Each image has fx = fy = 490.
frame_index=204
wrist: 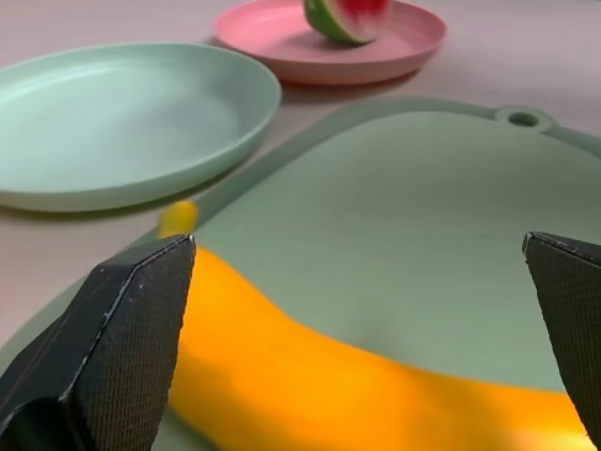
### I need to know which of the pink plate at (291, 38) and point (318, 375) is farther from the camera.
The pink plate at (291, 38).

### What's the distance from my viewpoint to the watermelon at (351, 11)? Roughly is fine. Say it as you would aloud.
Thirty-seven centimetres.

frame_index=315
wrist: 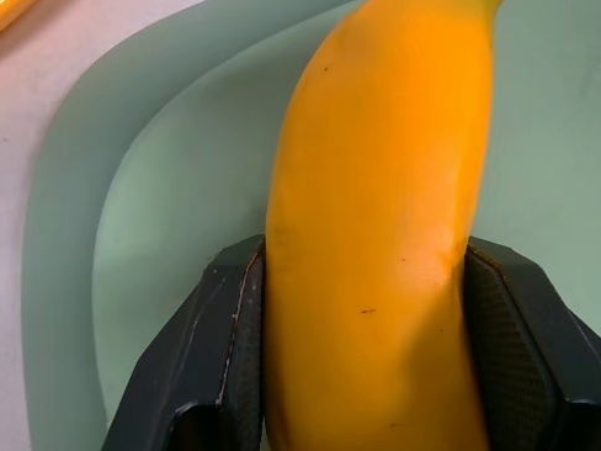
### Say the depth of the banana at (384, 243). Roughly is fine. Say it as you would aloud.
Eight centimetres.

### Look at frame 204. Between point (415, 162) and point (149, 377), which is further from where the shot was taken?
Point (415, 162).

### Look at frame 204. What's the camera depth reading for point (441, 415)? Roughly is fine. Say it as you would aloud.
Twelve centimetres.

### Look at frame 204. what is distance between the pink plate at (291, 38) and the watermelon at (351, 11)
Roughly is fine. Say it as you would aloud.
Six centimetres.

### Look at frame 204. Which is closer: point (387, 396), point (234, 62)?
Point (387, 396).

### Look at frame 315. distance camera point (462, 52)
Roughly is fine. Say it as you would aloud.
Nine centimetres.

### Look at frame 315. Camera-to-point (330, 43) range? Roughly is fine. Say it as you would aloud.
Ten centimetres.

